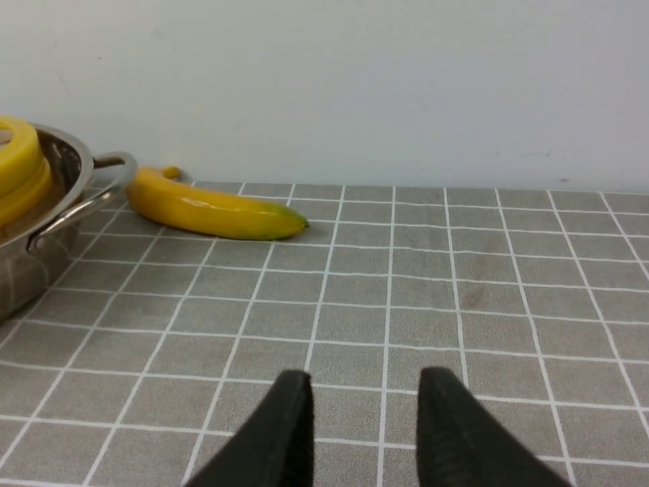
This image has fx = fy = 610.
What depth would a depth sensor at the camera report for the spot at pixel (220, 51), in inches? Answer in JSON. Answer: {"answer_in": 19.6}
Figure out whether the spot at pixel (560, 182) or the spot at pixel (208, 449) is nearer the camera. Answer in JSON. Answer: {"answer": "spot at pixel (208, 449)"}
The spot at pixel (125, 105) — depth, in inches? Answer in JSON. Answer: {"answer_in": 21.0}
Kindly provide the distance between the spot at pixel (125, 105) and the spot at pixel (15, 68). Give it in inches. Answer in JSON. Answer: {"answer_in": 3.6}
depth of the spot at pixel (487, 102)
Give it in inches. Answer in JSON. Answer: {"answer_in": 19.9}
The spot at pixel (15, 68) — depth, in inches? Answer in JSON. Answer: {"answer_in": 20.6}
